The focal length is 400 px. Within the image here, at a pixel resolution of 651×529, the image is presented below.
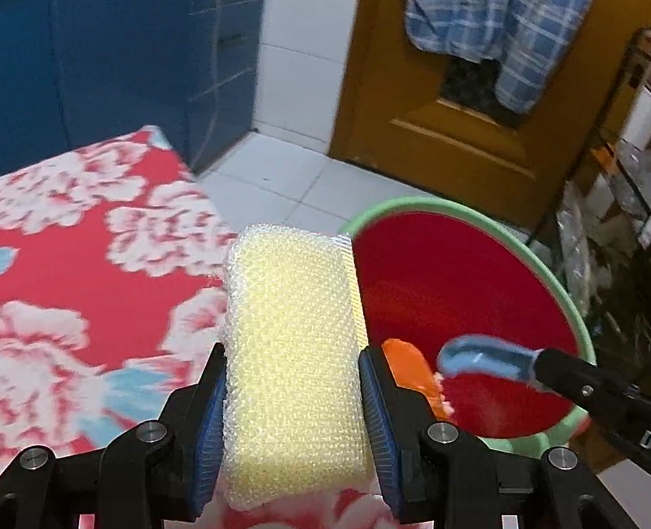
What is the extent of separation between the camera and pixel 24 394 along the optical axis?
169 mm

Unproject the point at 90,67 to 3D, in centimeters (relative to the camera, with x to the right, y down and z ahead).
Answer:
(-43.1, -36.3, 59.0)

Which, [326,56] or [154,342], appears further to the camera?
[326,56]

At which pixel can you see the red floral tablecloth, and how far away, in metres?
(17, 327), 0.193 metres

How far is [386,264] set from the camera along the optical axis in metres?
0.401

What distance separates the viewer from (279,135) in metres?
1.397

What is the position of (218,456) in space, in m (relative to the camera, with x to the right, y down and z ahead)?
(-0.026, 0.047, 0.089)

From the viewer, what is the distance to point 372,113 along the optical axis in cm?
120.4

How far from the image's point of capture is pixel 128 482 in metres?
0.061

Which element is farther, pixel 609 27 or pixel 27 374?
pixel 609 27

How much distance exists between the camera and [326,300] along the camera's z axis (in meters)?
0.126

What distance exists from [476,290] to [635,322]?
55.4 centimetres

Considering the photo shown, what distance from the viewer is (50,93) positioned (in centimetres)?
53.0

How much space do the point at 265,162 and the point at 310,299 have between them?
4.070 ft

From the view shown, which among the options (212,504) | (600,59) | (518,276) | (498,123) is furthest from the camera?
(498,123)

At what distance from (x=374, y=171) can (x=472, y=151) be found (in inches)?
13.63

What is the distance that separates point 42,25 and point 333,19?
2.818ft

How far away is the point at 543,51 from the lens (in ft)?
2.657

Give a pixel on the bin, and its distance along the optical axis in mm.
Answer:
(442,275), 423 mm
